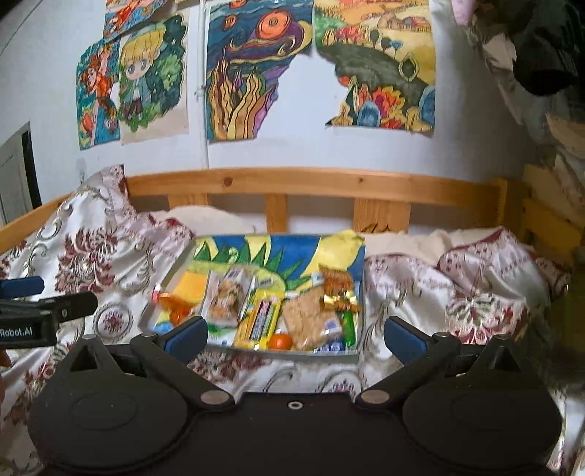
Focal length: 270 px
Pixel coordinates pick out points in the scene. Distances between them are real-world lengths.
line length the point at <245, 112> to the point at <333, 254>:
0.376 m
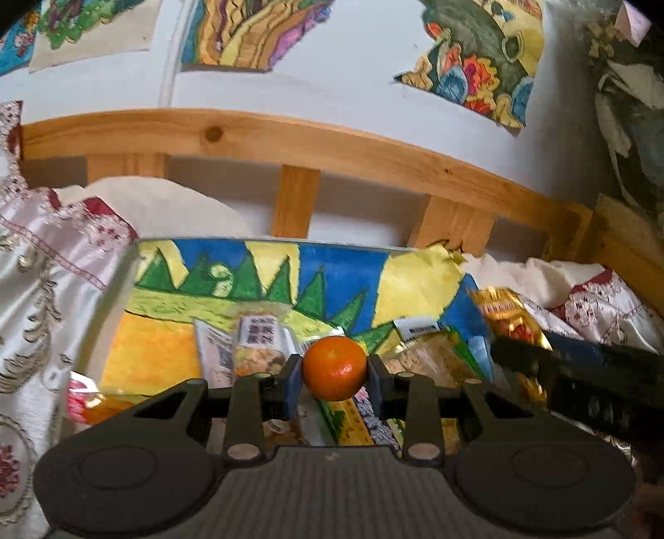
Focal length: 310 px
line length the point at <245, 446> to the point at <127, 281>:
0.264 m
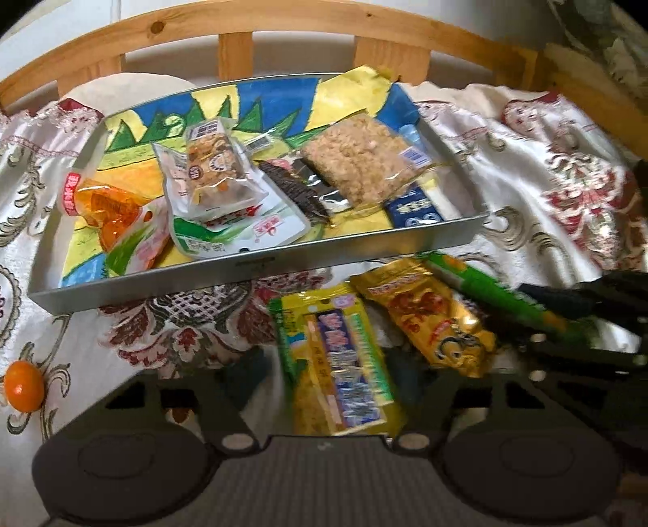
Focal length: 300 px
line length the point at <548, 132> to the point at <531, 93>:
0.121 m
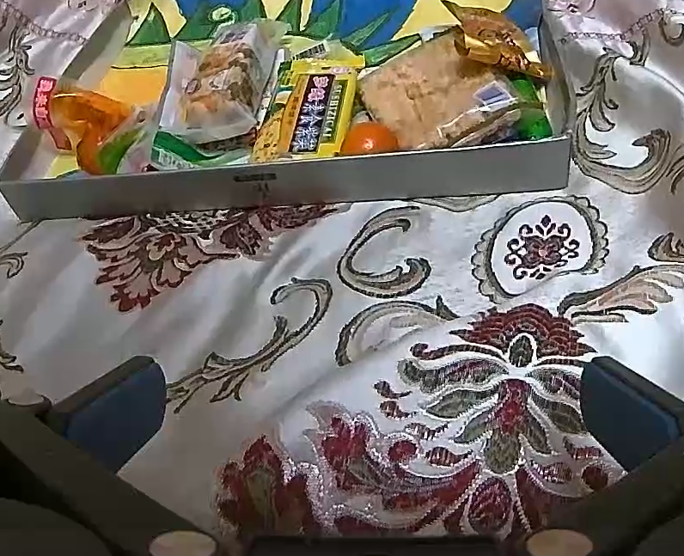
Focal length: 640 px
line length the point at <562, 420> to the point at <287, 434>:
0.083 m
